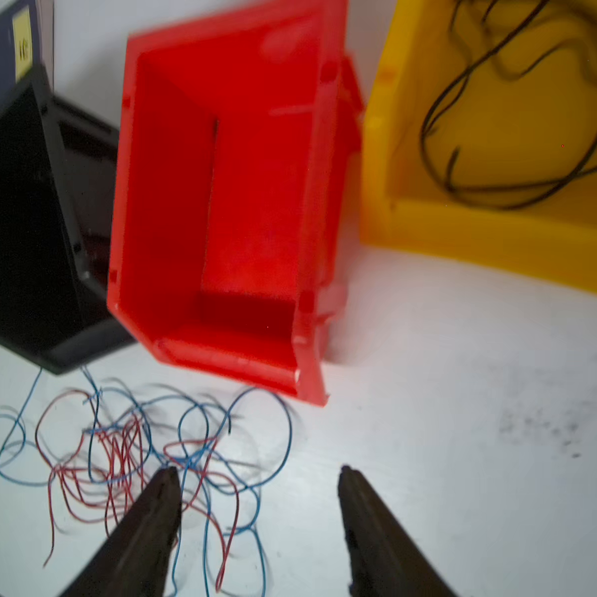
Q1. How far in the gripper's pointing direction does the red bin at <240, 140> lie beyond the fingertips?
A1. About 19.4 centimetres, forward only.

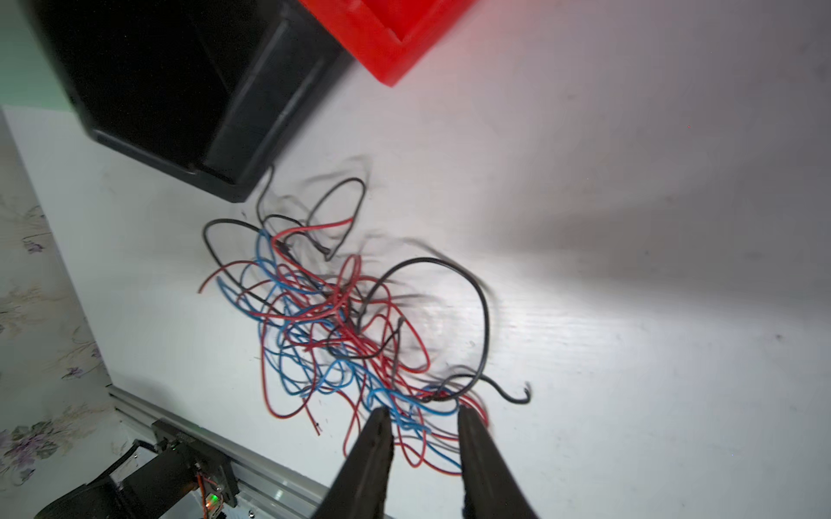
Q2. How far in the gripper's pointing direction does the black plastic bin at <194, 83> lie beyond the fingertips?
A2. About 13.9 centimetres, forward only.

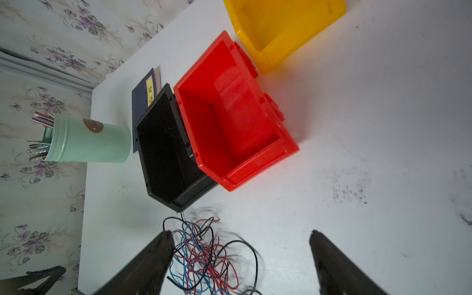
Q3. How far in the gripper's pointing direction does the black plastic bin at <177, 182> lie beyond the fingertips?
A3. About 20.1 centimetres, forward only.

